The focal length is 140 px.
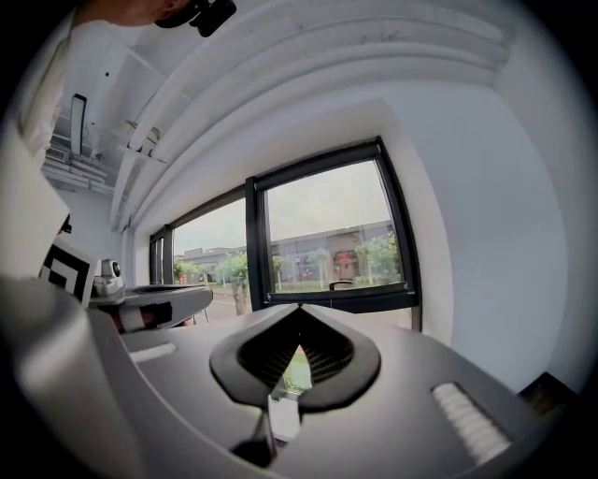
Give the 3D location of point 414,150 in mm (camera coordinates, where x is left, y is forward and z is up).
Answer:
(-401, 372, 298)

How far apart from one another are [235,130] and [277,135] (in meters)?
0.235

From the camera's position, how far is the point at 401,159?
0.503 metres

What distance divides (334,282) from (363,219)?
37.6 centimetres

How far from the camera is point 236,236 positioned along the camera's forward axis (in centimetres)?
101.4

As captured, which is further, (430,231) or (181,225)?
(181,225)

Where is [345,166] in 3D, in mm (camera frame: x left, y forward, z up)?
(-270, 786, 410)

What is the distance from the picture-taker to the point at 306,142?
0.708 meters

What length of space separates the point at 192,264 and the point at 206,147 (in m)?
1.159

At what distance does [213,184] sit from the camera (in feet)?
3.170

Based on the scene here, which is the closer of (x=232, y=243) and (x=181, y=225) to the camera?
(x=232, y=243)

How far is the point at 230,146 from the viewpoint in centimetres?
68.2

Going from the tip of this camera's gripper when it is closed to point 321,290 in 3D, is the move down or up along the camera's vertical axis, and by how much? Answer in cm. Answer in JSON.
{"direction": "down", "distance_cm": 26.2}

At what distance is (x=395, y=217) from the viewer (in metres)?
0.619

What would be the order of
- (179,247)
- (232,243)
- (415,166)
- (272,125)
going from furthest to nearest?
1. (179,247)
2. (232,243)
3. (272,125)
4. (415,166)

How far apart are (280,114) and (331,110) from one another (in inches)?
9.28

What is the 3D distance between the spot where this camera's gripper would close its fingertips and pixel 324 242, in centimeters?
69.3

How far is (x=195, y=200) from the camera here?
1.134 metres

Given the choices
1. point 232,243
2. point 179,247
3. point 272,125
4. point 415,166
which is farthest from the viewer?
point 179,247

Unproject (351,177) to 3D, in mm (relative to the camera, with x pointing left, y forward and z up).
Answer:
(-300, 767, 336)

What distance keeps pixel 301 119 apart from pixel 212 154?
0.579m

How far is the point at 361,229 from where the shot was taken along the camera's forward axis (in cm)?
72.2

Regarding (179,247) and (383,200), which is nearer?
(383,200)

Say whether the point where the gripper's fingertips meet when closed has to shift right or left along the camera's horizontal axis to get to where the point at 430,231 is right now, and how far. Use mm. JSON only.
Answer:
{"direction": "right", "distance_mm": 478}

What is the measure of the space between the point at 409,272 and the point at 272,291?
2.548 feet

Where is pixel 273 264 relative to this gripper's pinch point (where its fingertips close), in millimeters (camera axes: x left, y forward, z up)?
(169, 776, -137)

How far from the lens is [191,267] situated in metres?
1.250
